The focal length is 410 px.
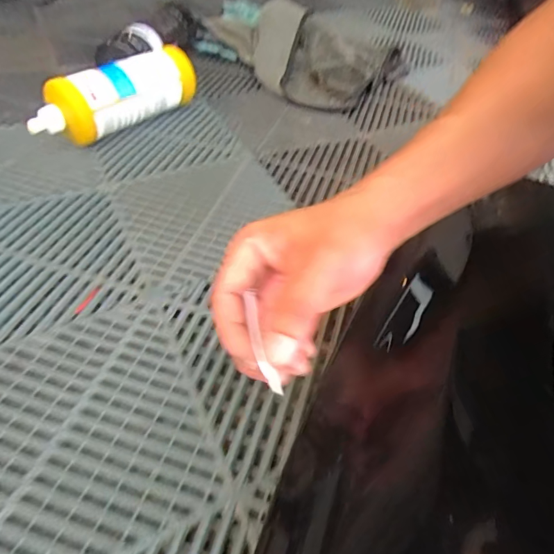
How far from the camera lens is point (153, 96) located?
595 millimetres

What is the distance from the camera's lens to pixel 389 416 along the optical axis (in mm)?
311

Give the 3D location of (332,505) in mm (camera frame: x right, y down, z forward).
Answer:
(39, 160, 287)

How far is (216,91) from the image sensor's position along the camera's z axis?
0.72 meters

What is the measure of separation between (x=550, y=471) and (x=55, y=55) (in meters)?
1.01

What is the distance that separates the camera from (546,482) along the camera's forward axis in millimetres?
353

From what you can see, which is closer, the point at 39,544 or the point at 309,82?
the point at 39,544

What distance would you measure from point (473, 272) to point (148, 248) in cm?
34.5

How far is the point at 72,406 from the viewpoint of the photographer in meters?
0.32

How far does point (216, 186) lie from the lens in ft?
1.72

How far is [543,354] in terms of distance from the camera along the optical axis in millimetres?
409

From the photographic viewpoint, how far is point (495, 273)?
41.8cm

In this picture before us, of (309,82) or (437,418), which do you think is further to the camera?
(309,82)

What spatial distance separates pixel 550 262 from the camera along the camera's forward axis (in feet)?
1.33

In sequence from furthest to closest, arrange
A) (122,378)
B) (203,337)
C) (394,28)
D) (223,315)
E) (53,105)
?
(394,28) > (53,105) > (203,337) > (122,378) > (223,315)

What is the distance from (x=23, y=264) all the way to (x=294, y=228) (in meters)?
0.33

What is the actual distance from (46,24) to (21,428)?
884mm

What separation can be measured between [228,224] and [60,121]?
26.4 centimetres

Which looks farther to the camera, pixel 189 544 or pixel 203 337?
pixel 203 337

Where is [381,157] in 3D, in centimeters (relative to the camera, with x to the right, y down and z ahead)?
(15.9, -18.3, 62.5)

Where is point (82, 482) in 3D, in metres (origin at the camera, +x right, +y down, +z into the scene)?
(-0.137, 0.144, 0.288)

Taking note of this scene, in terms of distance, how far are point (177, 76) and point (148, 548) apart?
602mm

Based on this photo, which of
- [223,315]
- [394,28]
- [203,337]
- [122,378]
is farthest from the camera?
[394,28]
